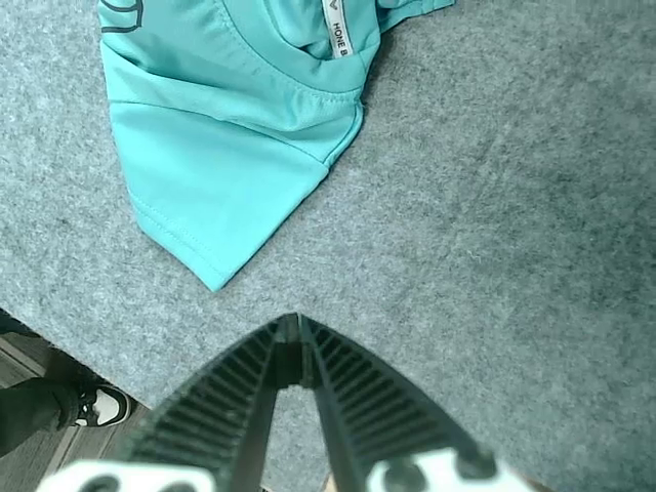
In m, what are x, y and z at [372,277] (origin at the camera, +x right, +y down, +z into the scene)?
(0.027, 0.018, 0.268)

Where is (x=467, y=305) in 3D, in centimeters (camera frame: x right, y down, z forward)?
(7.9, 3.3, 25.7)

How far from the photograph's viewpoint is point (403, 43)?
25.9cm

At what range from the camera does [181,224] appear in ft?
0.931

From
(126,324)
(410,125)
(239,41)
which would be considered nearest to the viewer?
(239,41)

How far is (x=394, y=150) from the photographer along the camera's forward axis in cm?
26.3

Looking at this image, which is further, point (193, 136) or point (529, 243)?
point (193, 136)

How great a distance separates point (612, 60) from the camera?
0.238 meters

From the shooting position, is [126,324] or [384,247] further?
[126,324]

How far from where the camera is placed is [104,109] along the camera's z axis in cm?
29.9

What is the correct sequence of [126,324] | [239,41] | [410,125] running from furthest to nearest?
[126,324] > [410,125] > [239,41]

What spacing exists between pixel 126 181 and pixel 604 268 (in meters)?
0.276

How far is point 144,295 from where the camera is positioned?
299 mm

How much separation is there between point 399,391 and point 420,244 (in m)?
0.170

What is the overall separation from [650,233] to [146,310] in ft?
0.964

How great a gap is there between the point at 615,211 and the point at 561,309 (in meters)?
0.058

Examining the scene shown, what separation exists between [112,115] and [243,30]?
101 mm

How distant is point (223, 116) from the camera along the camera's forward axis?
0.264 metres

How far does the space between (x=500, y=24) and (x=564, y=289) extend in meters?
0.146

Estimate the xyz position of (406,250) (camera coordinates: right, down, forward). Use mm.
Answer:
(46, 2, 264)

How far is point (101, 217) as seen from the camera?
11.91 inches

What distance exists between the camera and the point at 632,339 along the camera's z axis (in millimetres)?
243
